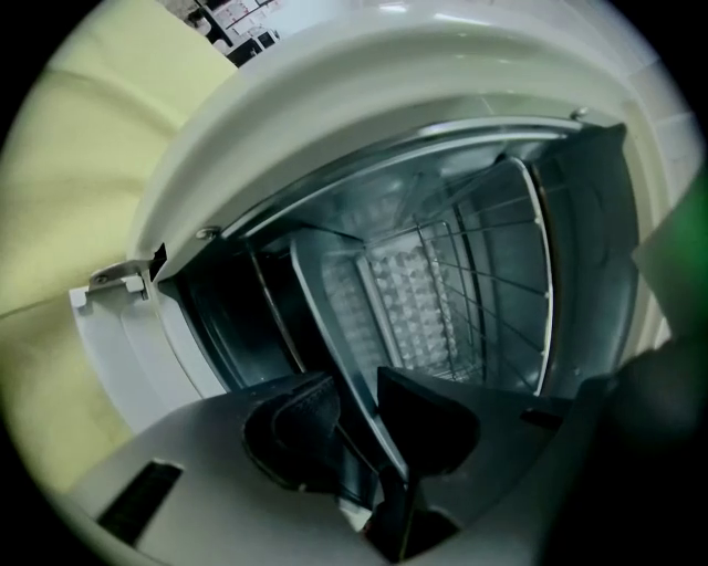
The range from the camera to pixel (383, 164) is 2 inches.
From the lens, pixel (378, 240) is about 10 inches away.
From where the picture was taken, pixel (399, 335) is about 12 inches away.
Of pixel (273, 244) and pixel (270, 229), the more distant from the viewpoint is pixel (273, 244).
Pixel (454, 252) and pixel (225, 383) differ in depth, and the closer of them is pixel (225, 383).
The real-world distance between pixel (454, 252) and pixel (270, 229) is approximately 10 inches.
